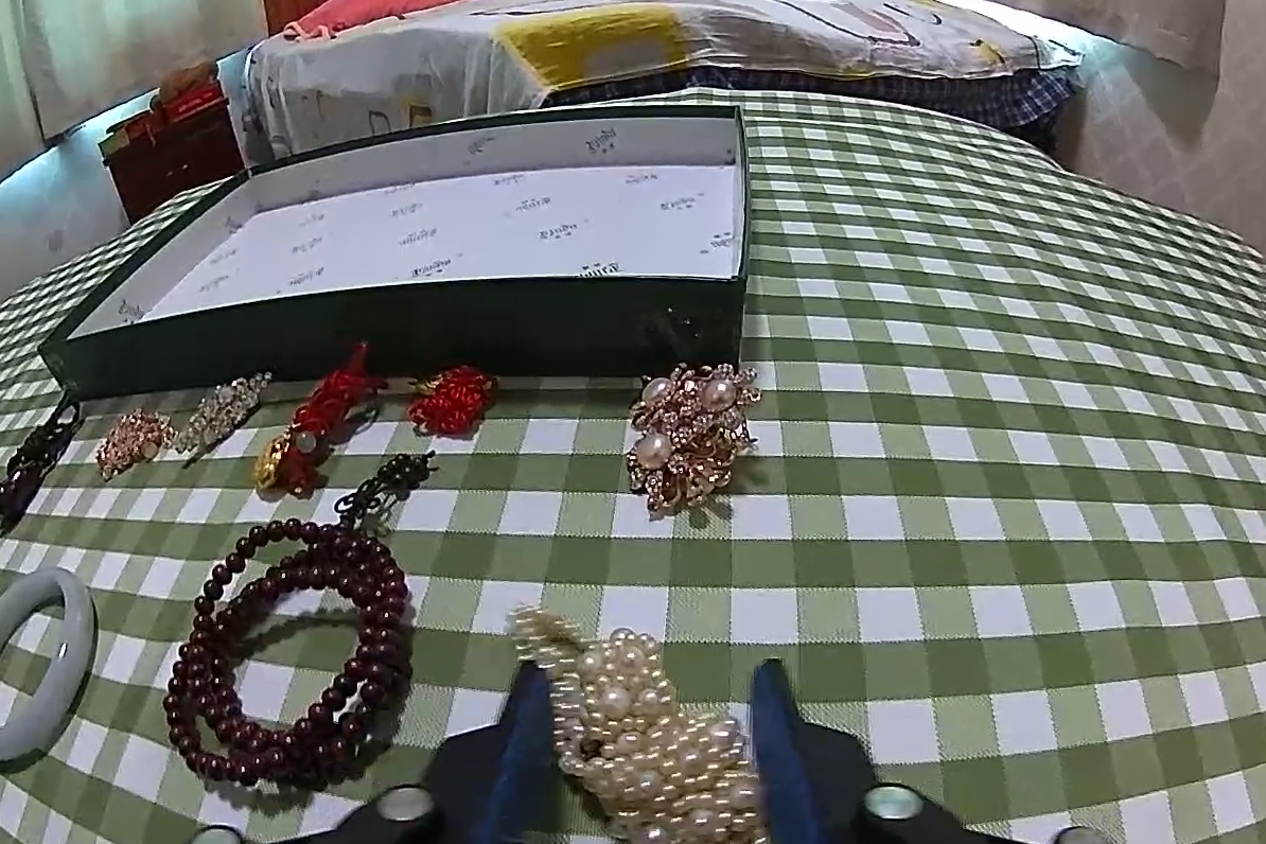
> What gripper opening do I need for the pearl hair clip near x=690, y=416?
approx. 30 millimeters
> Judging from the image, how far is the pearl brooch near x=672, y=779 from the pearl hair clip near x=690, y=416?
approx. 92 millimeters
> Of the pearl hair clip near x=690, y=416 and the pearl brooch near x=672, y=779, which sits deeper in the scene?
the pearl hair clip
